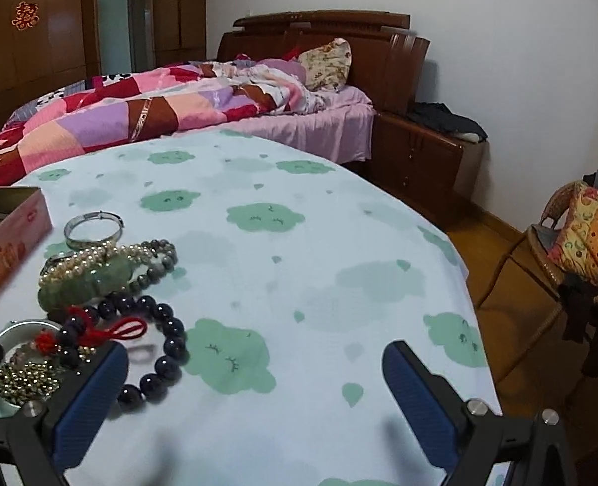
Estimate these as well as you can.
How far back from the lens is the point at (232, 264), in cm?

Estimated at 22.5 centimeters.

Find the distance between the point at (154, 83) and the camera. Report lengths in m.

Its depth is about 1.099 meters.

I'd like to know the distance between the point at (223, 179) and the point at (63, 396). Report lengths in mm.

It's about 303 millimeters.

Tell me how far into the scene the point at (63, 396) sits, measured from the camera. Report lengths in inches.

Approximately 2.3 inches.

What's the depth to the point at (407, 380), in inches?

Around 3.5 inches.

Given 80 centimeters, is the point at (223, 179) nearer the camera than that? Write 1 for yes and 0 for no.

1

